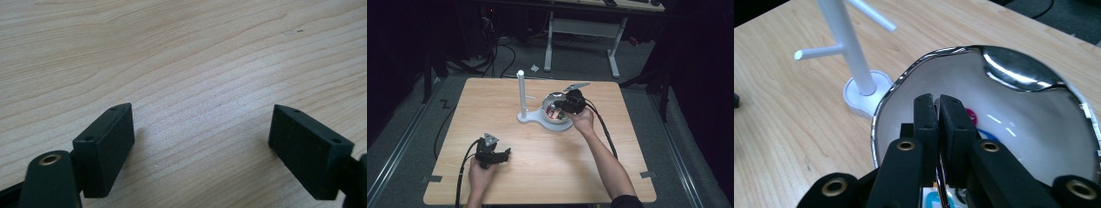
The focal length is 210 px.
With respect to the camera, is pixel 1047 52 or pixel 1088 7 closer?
pixel 1047 52

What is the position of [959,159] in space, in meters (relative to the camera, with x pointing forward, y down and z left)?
(0.079, 0.021, -0.016)

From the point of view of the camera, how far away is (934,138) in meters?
0.080

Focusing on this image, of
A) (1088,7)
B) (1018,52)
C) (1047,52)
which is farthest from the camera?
(1088,7)

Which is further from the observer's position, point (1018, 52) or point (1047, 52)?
point (1047, 52)

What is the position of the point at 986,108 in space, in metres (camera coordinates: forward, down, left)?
(0.176, 0.004, -0.057)

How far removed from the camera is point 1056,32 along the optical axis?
0.955 feet

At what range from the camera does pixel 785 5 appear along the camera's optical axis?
406 mm

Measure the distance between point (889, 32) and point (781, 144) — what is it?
21.0cm

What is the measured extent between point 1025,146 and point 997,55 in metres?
0.078

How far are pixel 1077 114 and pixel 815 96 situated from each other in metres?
0.270

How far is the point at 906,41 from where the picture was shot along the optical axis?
1.024 feet

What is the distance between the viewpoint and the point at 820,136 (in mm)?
241

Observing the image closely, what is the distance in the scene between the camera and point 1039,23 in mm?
304

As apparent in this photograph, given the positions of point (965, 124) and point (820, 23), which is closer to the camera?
point (965, 124)

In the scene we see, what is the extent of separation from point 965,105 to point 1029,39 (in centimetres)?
17.8

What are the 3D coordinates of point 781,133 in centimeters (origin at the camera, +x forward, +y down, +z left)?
(24.9, 3.4, 15.9)

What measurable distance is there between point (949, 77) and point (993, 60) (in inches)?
1.99

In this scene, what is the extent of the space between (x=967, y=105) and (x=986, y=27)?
0.180m

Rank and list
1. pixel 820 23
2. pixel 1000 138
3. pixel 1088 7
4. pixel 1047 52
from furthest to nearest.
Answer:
pixel 1088 7 > pixel 820 23 > pixel 1047 52 > pixel 1000 138

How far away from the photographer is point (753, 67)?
1.048 ft

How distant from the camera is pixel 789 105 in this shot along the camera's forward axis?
0.271m

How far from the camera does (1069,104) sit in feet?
0.372
